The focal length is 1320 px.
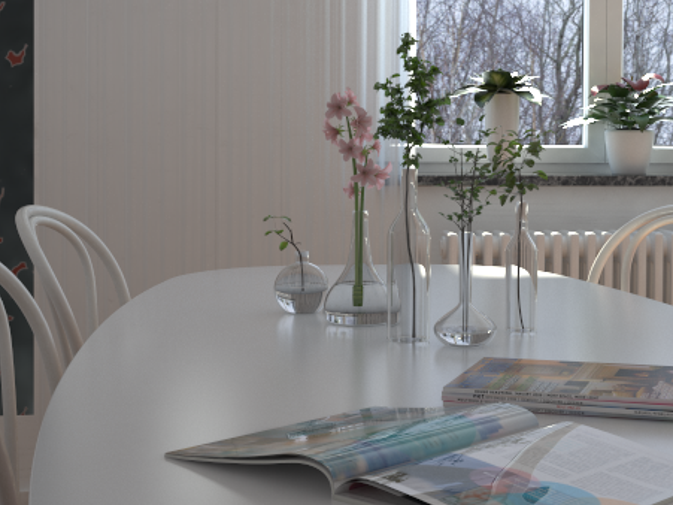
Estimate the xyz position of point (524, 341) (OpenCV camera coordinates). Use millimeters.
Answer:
(256, 121, 1795)

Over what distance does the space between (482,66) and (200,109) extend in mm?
925

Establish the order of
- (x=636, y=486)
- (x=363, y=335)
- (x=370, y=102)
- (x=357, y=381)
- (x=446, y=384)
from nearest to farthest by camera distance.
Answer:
1. (x=636, y=486)
2. (x=446, y=384)
3. (x=357, y=381)
4. (x=363, y=335)
5. (x=370, y=102)

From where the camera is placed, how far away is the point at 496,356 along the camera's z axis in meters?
1.68

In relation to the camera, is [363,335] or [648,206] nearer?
[363,335]

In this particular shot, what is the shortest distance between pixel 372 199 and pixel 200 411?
2.41 metres

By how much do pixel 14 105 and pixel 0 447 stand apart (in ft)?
7.50

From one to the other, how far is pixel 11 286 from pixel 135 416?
642 mm

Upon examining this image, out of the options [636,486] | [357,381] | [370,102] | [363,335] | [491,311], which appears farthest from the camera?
[370,102]

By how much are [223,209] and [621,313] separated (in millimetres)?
1844

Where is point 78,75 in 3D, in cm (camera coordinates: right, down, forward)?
(-70, -48, 365)

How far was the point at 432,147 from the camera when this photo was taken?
13.3ft

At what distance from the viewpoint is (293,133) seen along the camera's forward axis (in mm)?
3704

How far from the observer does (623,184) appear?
12.6 ft

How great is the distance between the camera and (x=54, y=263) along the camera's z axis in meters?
3.70

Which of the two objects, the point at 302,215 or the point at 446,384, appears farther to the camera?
the point at 302,215

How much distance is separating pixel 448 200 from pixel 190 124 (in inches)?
30.4

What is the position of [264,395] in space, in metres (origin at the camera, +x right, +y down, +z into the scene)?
(-0.08, 0.15, 1.44)

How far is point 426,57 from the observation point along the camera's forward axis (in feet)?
13.3

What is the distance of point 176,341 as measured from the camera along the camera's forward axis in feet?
5.96

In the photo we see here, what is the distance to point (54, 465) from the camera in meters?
1.15

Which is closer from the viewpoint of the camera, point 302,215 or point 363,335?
point 363,335

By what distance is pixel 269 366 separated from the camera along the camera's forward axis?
63.6 inches
